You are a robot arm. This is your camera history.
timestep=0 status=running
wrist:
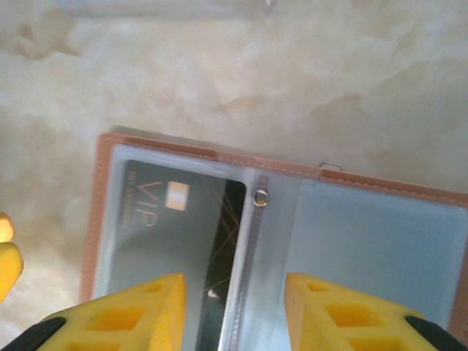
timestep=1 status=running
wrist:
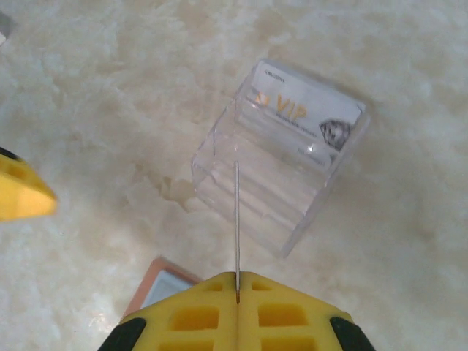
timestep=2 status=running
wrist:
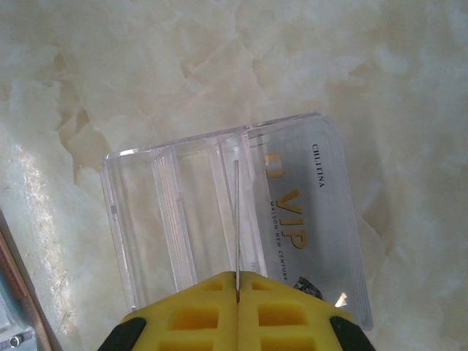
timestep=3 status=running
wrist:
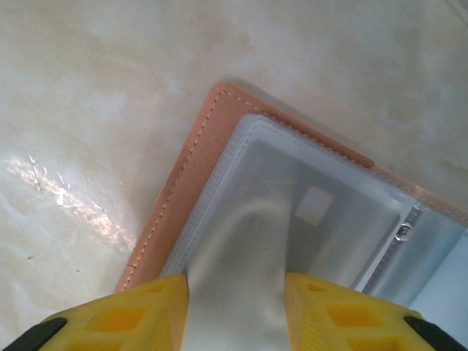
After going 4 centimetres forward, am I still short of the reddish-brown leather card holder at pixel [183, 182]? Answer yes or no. no
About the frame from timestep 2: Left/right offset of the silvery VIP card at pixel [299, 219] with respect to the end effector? Roughly 2.9 centimetres to the right.
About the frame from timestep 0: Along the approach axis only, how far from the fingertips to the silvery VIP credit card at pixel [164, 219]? 3.3 centimetres along the approach axis.
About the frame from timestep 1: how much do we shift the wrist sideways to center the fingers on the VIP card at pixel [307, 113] Looks like 5.7 centimetres to the right.
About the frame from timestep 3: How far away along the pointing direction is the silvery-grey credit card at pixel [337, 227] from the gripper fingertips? Roughly 1.2 centimetres ahead of the tips.
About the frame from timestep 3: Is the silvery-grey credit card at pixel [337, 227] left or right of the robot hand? My answer: right.
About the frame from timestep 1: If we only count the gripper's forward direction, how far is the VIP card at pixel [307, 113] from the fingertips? 15.4 centimetres ahead.
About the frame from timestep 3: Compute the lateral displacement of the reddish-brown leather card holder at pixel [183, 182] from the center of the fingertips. Around 1.8 centimetres to the left.
